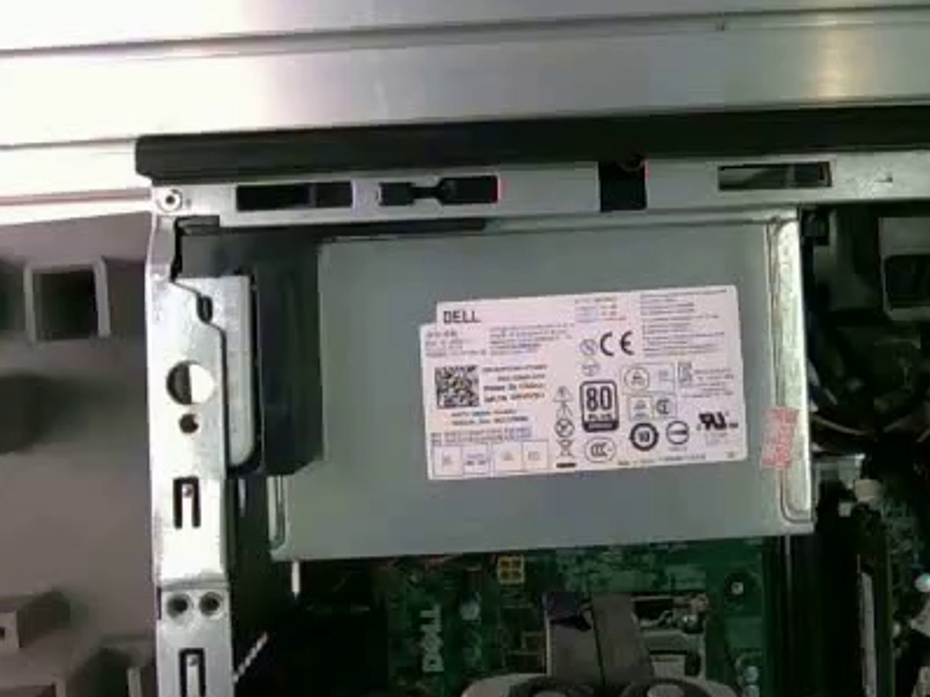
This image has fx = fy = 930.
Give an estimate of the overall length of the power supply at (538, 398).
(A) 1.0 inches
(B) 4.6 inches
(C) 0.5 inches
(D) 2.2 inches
B
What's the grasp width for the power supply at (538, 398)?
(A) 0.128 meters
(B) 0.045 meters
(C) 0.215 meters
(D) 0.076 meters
D
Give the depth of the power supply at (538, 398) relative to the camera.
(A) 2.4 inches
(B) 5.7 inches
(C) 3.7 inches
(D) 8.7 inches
D
